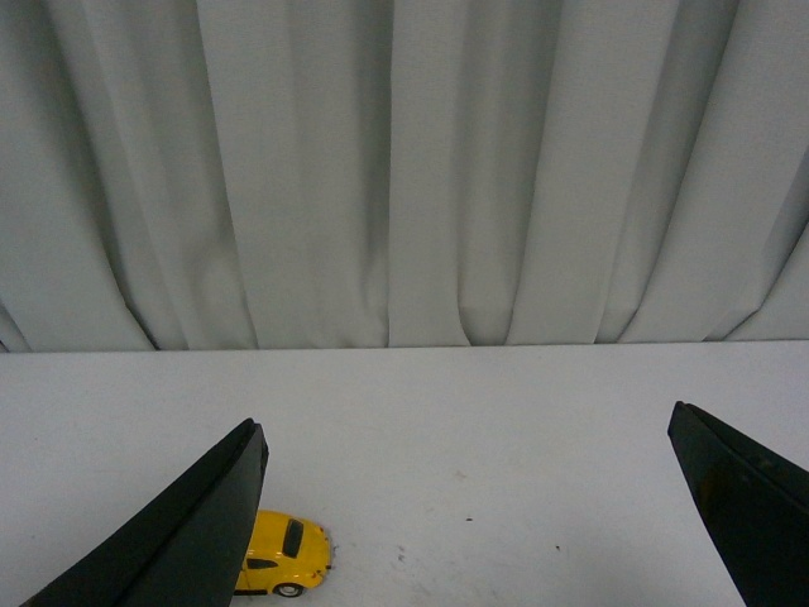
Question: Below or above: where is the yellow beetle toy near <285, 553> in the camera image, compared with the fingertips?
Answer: In the camera image, the yellow beetle toy near <285, 553> is below the fingertips.

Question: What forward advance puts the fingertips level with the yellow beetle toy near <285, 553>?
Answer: Close to 0.125 m.

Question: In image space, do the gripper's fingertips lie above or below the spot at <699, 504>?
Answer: In the photo, the gripper's fingertips are above the spot at <699, 504>.

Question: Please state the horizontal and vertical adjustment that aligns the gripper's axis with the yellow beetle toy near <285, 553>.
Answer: You'd move 0.086 m to the left and 0.229 m down.

